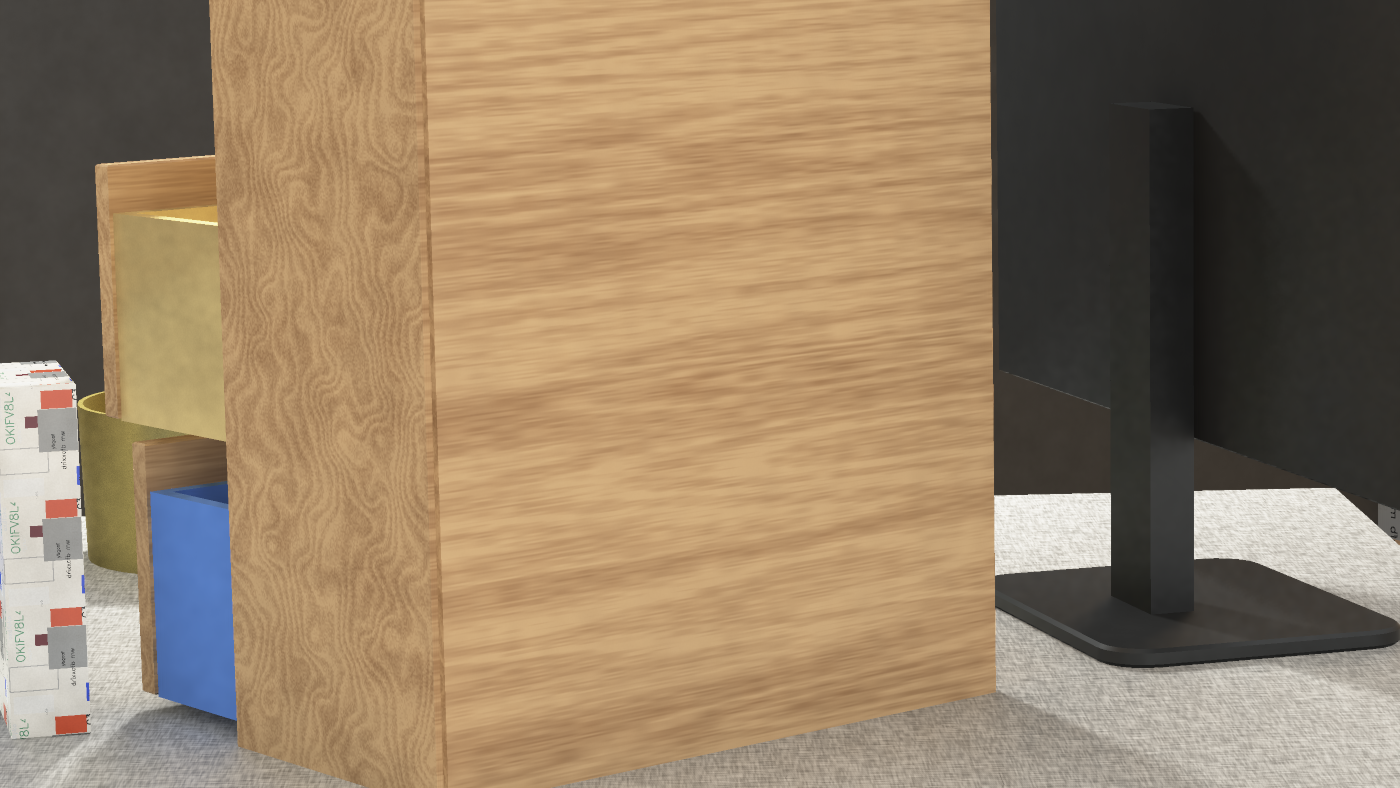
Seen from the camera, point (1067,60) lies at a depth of 2.1 m.
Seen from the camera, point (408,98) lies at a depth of 1.6 m.
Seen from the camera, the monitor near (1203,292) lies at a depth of 2.0 m.
